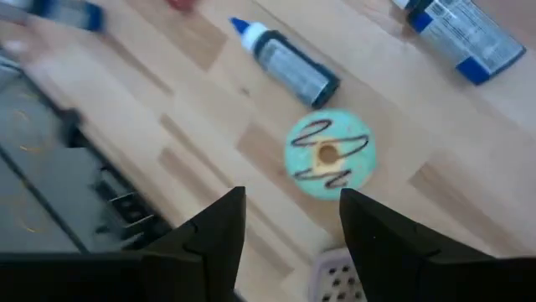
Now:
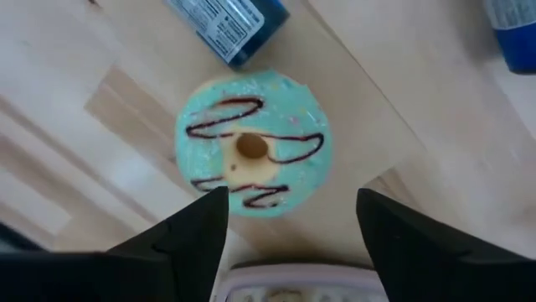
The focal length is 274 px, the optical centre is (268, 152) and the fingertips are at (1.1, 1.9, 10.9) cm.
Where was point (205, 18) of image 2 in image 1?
[301, 86]
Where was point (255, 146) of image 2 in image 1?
[330, 151]
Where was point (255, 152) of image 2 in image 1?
[329, 159]
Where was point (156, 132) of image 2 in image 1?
[272, 157]
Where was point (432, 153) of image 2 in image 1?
[452, 148]
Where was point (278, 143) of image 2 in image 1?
[341, 144]
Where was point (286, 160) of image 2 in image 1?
[347, 153]
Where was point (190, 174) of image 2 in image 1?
[294, 169]
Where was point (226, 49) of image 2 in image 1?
[311, 97]
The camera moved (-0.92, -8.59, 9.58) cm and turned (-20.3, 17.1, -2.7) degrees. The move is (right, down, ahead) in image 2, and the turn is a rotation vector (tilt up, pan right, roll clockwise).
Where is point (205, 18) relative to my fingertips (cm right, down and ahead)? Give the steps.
Match in image 1: (301, 86)
Lens distortion: small
Corrected for the turn = (301, 86) rotated by (20.3, -17.1, 2.7) degrees = (222, -33)
Parallax in y = -33 − 18 = -51 px
Pixels from centre = -33 − 152 = -185 px
Depth = (focal length × move down − pixels from centre × move ahead) / parallax = (274 × (-8.59) − (-185) × 9.58) / (-51) = (-2353.66 − (-1772.3)) / (-51) = -581.36 / (-51) = 11.4 cm
Right of the camera = (x − centre x) × depth / focal length = (205 − 268) × 11.4 / 274 = -2.6 cm
Down from the camera = (y − centre y) × depth / focal length = (18 − 152) × 11.4 / 274 = -5.6 cm
Offset = (right, down, depth) − fingertips = (-2.6, -5.6, 11.4) − (1.1, 1.9, 10.9) = (-3.7, -7.5, 0.5) cm
Between the fingers? no
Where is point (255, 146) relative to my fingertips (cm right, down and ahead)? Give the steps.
Match in image 1: (330, 151)
Lens distortion: small
Corrected for the turn = (330, 151) rotated by (20.3, -17.1, 2.7) degrees = (250, 51)
Parallax in y = 51 − 146 = -95 px
Pixels from centre = 51 − 152 = -101 px
Depth = (focal length × move down − pixels from centre × move ahead) / parallax = (274 × (-8.59) − (-101) × 9.58) / (-95) = (-2353.66 − (-967.58)) / (-95) = -1386.08 / (-95) = 14.6 cm
Right of the camera = (x − centre x) × depth / focal length = (255 − 268) × 14.6 / 274 = -0.7 cm
Down from the camera = (y − centre y) × depth / focal length = (146 − 152) × 14.6 / 274 = -0.3 cm
Offset = (right, down, depth) − fingertips = (-0.7, -0.3, 14.6) − (1.1, 1.9, 10.9) = (-1.8, -2.2, 3.7) cm
Between the fingers? no
